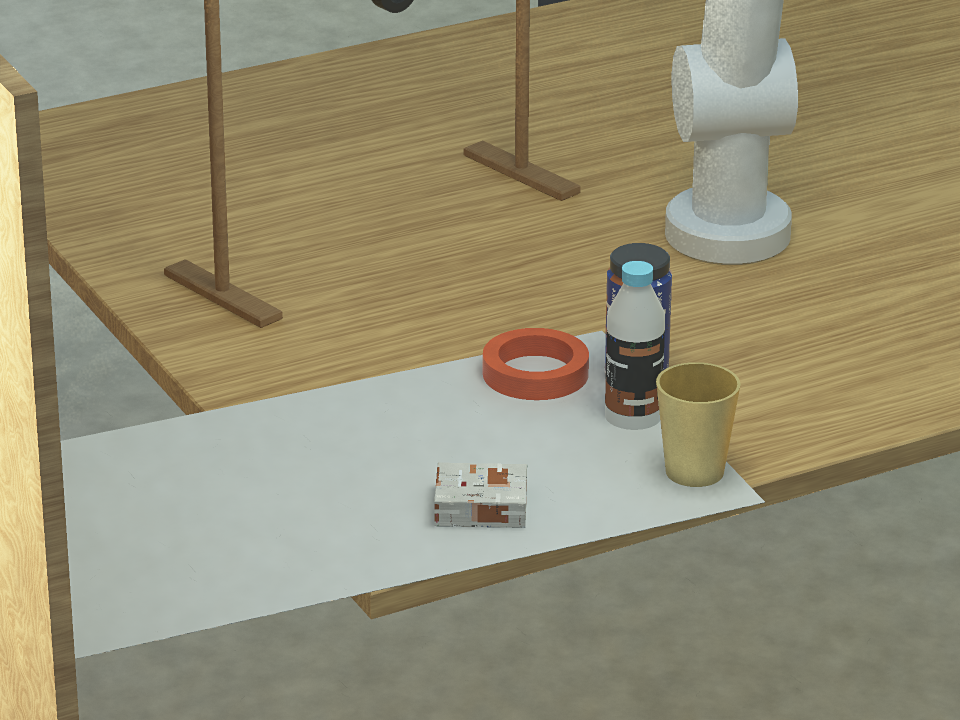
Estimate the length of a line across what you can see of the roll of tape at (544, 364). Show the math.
True span ≈ 10.5 cm
Edge pixels: (483, 364), (588, 364)
Span in pixels = 588 - 483 = 105 px
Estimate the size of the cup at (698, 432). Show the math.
True span ≈ 11.9 cm
Edge pixels: (698, 362), (698, 486)
Span in pixels = 486 - 362 = 124 px
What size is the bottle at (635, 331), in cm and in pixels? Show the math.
True span ≈ 17.1 cm
Edge pixels: (632, 429), (638, 261)
Span in pixels = √((638 - 632)² + (429 - 261)²) = 168 px
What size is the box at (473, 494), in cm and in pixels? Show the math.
True span ≈ 8.5 cm
Edge pixels: (435, 494), (526, 496)
Span in pixels = √((526 - 435)² + (496 - 494)²) = 91 px
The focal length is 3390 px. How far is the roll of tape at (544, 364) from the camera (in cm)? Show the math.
Distance = focal length × true span / span in pixels = 3390 × 10.5 / 105 = 339.0 cm
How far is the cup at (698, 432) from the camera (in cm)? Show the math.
Distance = focal length × true span / span in pixels = 3390 × 11.9 / 124 = 325.3 cm
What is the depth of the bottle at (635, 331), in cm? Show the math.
Distance = focal length × true span / span in pixels = 3390 × 17.1 / 168 = 345.1 cm
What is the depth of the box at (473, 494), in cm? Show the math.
Distance = focal length × true span / span in pixels = 3390 × 8.5 / 91 = 316.6 cm
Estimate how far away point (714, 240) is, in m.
3.625
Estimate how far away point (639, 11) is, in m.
4.241
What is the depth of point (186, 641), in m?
4.486
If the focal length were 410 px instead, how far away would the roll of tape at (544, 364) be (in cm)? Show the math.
Distance = focal length × true span / span in pixels = 410 × 10.5 / 105 = 41.0 cm
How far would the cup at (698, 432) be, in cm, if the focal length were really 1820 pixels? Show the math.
Distance = focal length × true span / span in pixels = 1820 × 11.9 / 124 = 174.7 cm
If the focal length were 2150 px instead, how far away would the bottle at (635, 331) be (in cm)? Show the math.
Distance = focal length × true span / span in pixels = 2150 × 17.1 / 168 = 218.8 cm
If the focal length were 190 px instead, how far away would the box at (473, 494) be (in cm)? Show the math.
Distance = focal length × true span / span in pixels = 190 × 8.5 / 91 = 17.7 cm
